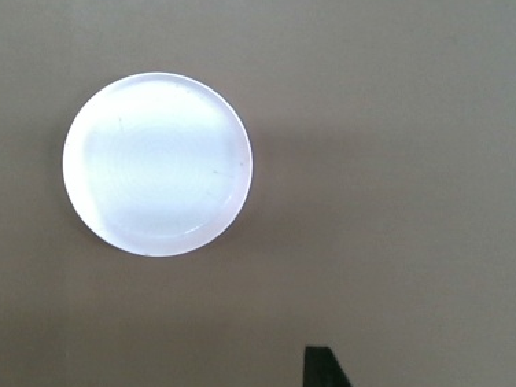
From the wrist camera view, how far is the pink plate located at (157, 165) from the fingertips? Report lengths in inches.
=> 14.9
